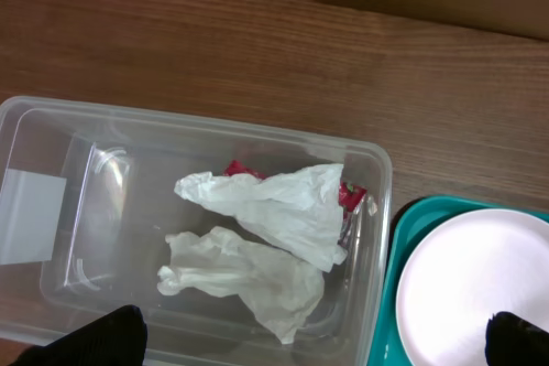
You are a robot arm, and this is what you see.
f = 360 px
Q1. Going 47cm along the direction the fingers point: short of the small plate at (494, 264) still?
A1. Nope

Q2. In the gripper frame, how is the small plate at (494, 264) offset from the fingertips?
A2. Right: 17.1cm; down: 13.5cm; forward: 21.2cm

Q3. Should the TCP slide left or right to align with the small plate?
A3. Right

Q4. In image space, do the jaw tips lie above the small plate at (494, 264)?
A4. Nope

